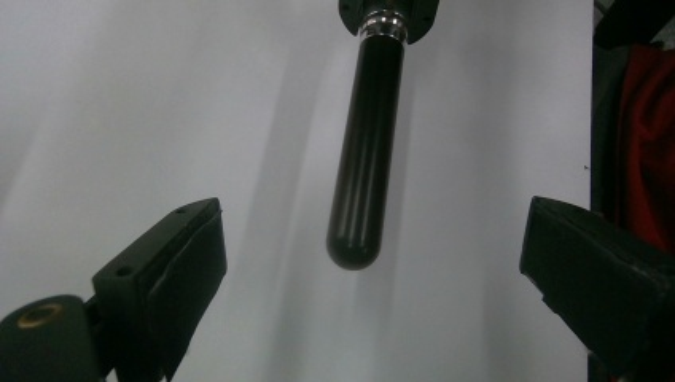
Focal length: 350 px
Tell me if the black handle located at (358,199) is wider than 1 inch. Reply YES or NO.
NO
